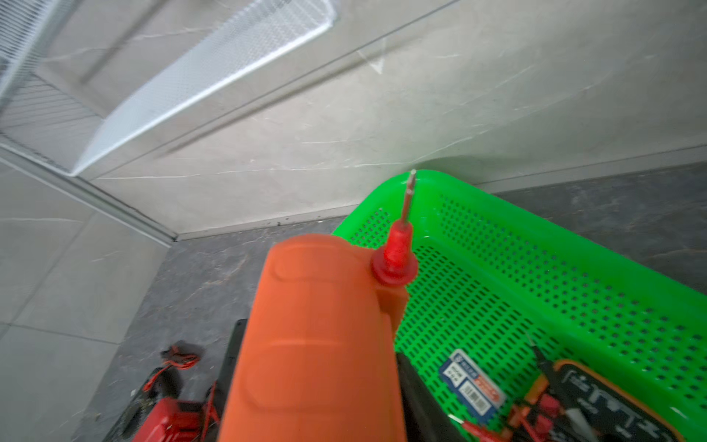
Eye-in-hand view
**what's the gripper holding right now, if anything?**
it's holding a red piece with a thin pointed metal tip.

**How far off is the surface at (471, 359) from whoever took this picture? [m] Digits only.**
0.259

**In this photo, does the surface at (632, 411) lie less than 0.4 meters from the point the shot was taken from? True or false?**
True

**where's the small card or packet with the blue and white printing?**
it's in the basket, next to the device with the orange edge.

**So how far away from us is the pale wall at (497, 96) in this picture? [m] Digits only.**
0.255

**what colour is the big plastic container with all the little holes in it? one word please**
green

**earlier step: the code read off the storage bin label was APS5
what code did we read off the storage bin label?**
the code on the storage bin label was APS5.

